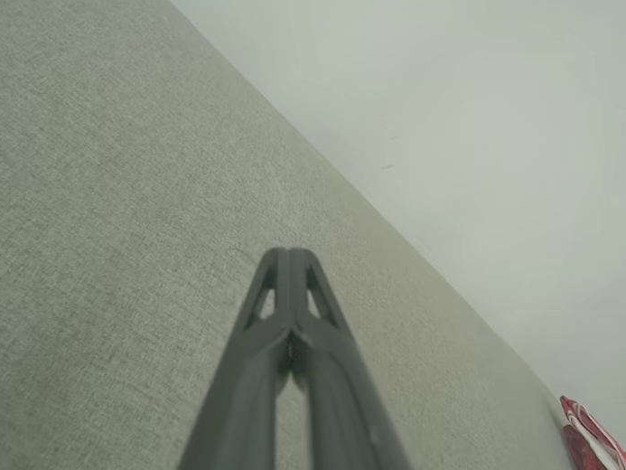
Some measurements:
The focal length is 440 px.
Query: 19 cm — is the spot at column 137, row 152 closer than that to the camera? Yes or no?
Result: No.
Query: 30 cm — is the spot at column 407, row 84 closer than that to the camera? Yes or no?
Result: No.
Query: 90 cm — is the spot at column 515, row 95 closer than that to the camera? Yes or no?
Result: Yes.
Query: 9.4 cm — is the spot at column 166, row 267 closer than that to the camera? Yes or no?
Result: No.
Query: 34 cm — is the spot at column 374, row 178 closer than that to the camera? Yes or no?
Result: No.
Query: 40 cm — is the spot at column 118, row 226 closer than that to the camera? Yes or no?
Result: Yes.
